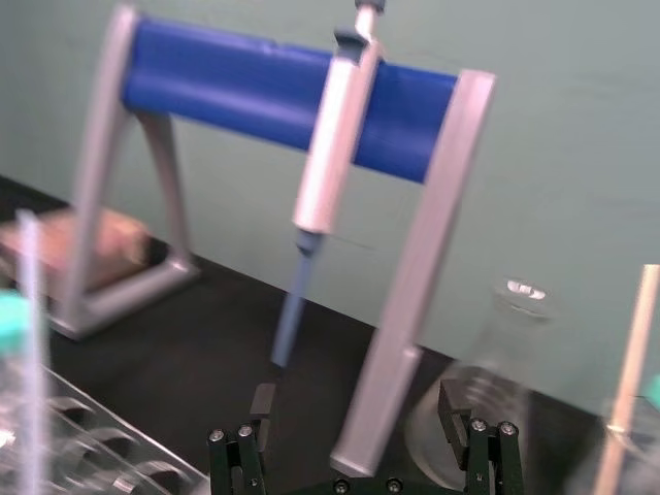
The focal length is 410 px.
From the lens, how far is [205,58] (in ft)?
0.986

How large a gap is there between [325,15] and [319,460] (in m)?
0.619

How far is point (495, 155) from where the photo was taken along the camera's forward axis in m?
0.590

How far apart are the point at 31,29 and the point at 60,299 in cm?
91.1

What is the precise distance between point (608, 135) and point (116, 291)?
62.3 cm

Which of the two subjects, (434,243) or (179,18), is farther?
(179,18)

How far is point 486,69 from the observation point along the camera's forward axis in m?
0.560

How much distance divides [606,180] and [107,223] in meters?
0.633

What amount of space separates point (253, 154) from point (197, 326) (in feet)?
1.460

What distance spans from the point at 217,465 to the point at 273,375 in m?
0.231

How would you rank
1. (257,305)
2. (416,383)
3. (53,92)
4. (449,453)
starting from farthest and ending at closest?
(53,92) → (257,305) → (416,383) → (449,453)

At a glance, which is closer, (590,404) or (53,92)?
(590,404)

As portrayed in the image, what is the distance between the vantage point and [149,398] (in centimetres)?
32.3

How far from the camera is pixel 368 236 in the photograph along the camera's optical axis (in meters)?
0.722

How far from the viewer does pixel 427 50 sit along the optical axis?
0.583 meters

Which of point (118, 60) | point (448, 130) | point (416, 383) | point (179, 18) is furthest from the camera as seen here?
point (179, 18)

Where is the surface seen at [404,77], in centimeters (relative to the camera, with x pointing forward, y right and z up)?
(25.3, 4.4, 11.0)

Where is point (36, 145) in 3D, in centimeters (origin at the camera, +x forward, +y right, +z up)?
(106.4, -78.7, 28.6)

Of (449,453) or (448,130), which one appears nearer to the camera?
(448,130)

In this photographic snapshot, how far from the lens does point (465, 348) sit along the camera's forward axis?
0.702 meters

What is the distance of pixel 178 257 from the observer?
47.4 cm

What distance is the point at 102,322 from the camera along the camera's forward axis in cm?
38.4

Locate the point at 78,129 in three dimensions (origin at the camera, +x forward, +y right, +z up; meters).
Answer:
(0.970, -0.615, 0.301)
